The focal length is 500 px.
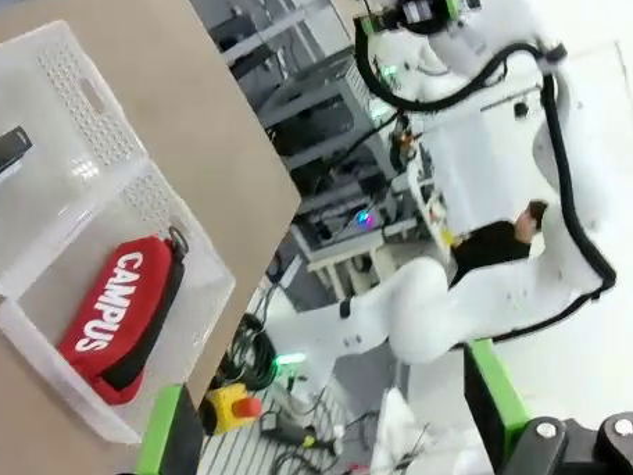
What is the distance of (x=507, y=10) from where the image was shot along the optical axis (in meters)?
0.65

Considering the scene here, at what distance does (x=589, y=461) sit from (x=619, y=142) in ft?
15.04

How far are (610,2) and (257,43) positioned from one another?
2.88 metres

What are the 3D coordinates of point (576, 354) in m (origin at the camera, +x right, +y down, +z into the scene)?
(1.572, 0.714, 2.721)

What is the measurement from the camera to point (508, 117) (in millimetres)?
3735

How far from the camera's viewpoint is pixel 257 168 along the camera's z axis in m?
1.02

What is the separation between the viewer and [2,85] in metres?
0.50

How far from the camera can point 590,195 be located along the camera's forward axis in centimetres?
72.1

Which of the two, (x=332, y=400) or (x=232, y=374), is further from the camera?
(x=332, y=400)

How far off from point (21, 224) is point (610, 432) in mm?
557

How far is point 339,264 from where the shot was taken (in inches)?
124.74

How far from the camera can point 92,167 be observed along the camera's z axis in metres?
0.61

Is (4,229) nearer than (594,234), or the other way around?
(4,229)

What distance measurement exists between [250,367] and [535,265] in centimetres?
57.7

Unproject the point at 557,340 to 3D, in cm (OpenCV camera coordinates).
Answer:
(152.1, 65.8, 290.2)

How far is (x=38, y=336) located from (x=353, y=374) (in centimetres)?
288.2

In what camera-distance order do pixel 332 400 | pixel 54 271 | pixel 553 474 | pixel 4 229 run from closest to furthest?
1. pixel 553 474
2. pixel 4 229
3. pixel 54 271
4. pixel 332 400

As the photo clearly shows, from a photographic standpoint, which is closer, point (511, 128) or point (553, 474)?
point (553, 474)

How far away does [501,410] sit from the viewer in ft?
0.35

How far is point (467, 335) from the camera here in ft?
2.94

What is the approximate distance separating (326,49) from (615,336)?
3.04 m

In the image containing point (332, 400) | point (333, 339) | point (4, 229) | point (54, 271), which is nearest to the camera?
point (4, 229)

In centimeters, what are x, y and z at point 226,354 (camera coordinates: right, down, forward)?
(-16.8, 22.1, 92.2)
